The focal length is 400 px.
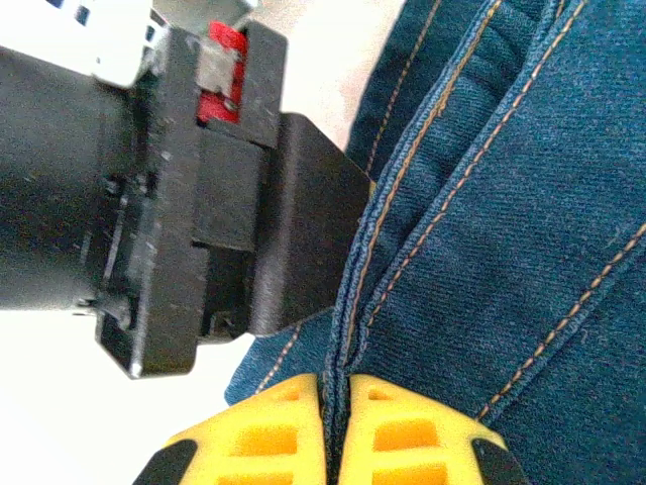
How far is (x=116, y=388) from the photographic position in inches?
8.93

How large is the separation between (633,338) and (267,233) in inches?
4.05

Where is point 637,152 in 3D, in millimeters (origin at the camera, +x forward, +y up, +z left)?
(112, 27, -90)

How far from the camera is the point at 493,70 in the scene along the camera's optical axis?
0.131 meters

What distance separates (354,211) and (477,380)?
0.205 ft

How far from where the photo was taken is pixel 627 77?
4.57 inches

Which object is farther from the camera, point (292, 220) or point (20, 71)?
point (292, 220)

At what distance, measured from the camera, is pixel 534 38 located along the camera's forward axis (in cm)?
12.8

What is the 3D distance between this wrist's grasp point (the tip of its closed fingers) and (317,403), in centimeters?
1.7

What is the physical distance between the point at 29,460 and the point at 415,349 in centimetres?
27.7

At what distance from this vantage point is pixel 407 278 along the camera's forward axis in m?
0.128

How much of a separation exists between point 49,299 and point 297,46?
170 mm

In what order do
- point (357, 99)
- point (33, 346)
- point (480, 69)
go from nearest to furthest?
point (480, 69) < point (357, 99) < point (33, 346)

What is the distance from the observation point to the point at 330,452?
2.81 inches

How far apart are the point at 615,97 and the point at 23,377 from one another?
0.362 m

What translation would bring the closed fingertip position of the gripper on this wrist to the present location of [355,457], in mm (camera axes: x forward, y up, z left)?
(-34, 4, -4)

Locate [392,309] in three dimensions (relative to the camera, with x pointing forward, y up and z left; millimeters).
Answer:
(128, -20, -22)

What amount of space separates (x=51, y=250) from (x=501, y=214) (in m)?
0.117

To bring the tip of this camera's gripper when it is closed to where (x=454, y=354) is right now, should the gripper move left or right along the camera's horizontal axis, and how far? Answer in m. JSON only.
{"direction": "right", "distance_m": 0.040}

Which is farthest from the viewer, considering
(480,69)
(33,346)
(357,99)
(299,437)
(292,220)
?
(33,346)

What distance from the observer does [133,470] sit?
0.690 ft

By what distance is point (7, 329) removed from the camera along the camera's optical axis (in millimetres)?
295

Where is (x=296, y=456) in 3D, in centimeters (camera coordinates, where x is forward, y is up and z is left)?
(5.9, -3.2, 0.4)

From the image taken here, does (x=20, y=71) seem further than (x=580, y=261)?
No

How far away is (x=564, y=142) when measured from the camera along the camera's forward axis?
4.72 inches

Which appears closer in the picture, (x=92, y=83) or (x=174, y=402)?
(x=92, y=83)

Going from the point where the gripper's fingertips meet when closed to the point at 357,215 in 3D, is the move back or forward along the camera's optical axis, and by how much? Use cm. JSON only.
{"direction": "forward", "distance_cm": 2.8}
